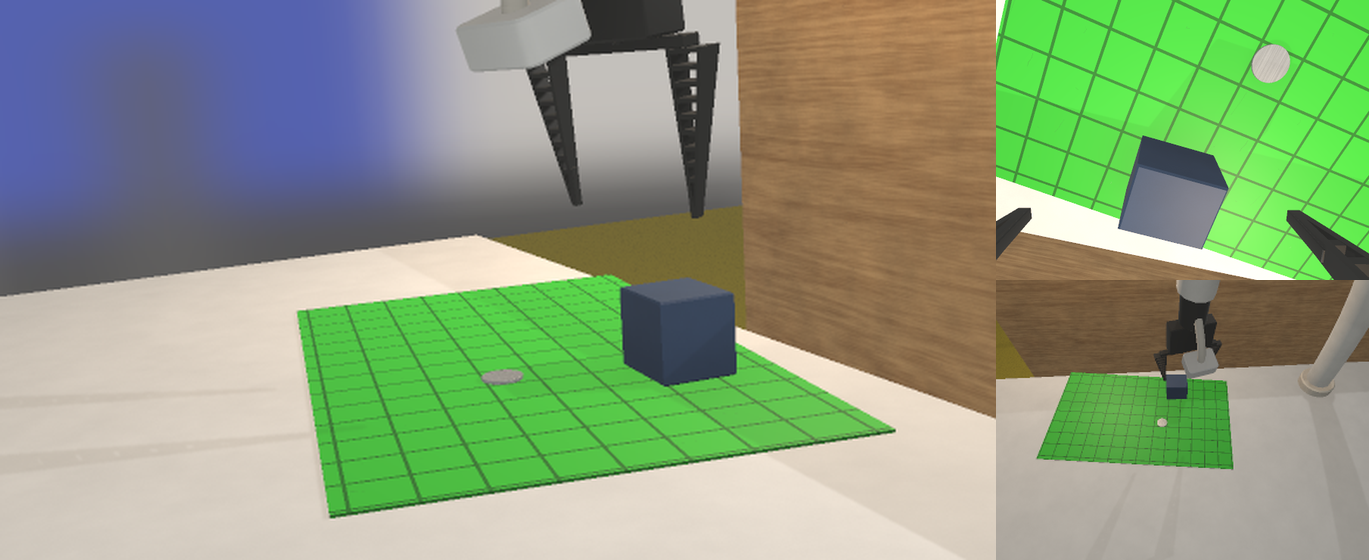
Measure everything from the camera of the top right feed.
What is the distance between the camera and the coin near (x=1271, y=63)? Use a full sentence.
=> Looking through the camera, the coin near (x=1271, y=63) is about 17.3 centimeters away.
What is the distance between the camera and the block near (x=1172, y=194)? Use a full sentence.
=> Looking through the camera, the block near (x=1172, y=194) is about 15.0 centimeters away.
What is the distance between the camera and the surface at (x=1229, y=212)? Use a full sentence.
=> Looking through the camera, the surface at (x=1229, y=212) is about 21.4 centimeters away.
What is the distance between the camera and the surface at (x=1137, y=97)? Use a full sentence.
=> Looking through the camera, the surface at (x=1137, y=97) is about 17.5 centimeters away.
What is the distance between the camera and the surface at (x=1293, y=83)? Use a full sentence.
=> Looking through the camera, the surface at (x=1293, y=83) is about 18.1 centimeters away.
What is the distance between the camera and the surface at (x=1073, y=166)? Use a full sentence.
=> Looking through the camera, the surface at (x=1073, y=166) is about 18.9 centimeters away.
